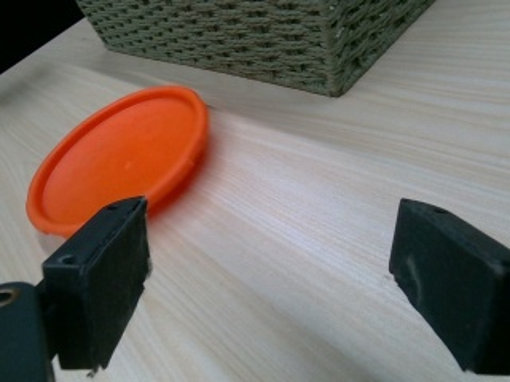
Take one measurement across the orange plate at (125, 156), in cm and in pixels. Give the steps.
True size ~ 14.1 cm
Edge pixels: (37, 229), (200, 98)
Size in pixels = sqrt((200 - 37)**2 + (229 - 98)**2) = 209 px
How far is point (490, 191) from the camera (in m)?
0.158
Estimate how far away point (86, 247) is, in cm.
7.0
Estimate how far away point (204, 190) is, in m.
0.225
